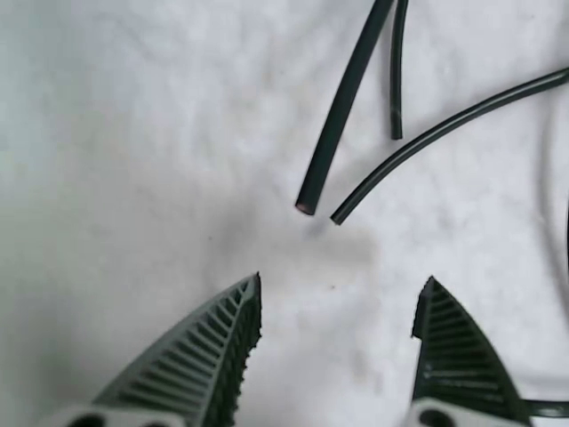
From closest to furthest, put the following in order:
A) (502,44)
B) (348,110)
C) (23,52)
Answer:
(348,110)
(502,44)
(23,52)

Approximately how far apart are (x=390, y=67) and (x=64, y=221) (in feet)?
0.43

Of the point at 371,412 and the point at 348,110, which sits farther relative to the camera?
the point at 371,412

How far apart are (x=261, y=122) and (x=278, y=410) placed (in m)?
0.11

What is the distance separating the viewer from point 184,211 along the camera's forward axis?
0.487 ft

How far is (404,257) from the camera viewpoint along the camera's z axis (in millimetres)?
140

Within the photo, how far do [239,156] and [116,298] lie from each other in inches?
2.91

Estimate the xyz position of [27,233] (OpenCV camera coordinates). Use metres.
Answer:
(-0.101, 0.008, 0.158)

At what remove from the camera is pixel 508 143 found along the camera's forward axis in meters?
0.13

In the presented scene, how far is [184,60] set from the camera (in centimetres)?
14.1

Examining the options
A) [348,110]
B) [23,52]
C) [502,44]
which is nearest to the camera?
[348,110]

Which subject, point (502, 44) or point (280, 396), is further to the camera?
point (280, 396)

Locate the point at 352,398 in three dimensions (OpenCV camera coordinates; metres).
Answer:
(0.025, 0.069, 0.149)

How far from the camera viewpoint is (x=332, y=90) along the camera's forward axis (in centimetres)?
13.6

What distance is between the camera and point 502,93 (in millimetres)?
125

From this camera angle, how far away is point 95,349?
160 millimetres

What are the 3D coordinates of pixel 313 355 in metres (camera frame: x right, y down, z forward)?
(0.010, 0.053, 0.149)

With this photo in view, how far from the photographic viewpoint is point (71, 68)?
14.7 cm

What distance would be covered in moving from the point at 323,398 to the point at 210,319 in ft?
0.25

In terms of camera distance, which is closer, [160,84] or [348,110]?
[348,110]

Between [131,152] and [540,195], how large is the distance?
142 millimetres

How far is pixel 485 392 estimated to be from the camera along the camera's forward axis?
0.08 metres

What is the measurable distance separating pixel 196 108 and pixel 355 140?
5.7 centimetres
